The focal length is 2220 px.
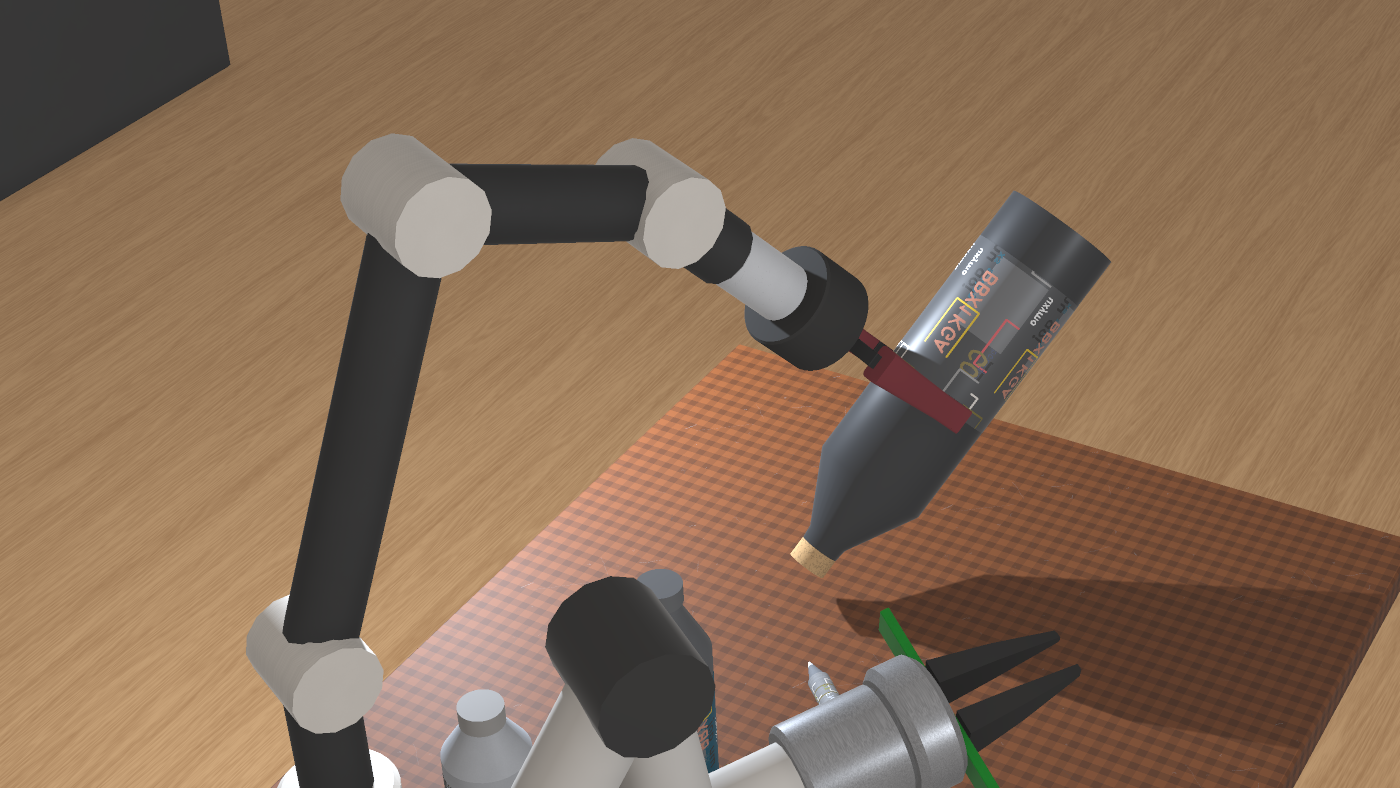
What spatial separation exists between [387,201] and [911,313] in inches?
82.41

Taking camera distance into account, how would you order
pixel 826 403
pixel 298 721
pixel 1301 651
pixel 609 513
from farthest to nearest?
pixel 826 403 → pixel 609 513 → pixel 1301 651 → pixel 298 721

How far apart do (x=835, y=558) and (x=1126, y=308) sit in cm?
174.2

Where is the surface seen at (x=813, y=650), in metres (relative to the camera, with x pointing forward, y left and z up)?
(1.608, -0.082, -0.185)

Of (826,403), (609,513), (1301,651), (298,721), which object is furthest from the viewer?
(826,403)

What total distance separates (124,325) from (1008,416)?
4.388 feet

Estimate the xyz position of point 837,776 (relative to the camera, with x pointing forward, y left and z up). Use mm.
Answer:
(1193, -74, -205)

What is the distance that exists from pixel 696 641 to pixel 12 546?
5.768ft

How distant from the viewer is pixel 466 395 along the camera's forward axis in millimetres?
3165

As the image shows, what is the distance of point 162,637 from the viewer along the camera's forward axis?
2750mm

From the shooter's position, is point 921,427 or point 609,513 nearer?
point 921,427

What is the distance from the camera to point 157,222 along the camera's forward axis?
3626 mm

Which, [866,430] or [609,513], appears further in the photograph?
[609,513]

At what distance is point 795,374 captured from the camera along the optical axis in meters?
1.907

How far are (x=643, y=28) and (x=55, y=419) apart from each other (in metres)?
1.475

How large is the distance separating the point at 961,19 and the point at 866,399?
2.637 meters

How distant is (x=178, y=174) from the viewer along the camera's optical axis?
3.761m

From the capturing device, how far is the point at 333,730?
139.3 centimetres

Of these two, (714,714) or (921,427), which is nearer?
(714,714)

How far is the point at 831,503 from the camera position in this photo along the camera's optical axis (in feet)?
5.301

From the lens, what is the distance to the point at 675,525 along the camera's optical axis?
5.702 feet

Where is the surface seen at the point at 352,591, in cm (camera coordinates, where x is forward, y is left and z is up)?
(136.4, 21.3, -12.1)

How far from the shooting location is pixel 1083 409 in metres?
3.068
